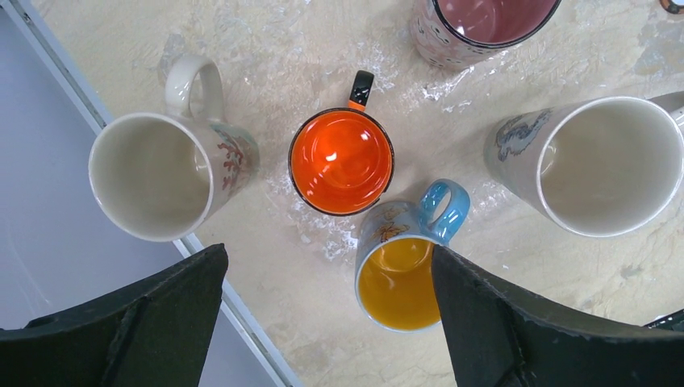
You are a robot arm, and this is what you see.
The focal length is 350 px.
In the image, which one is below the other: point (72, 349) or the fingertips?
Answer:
Point (72, 349)
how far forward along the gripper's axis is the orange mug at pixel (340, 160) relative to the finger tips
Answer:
189mm
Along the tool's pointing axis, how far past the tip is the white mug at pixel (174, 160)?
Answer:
172mm
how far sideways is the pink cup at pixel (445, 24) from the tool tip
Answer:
73mm right
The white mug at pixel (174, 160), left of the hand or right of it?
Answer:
Left
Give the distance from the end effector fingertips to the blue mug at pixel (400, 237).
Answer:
126mm
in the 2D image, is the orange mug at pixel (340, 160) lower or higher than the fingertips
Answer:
Higher
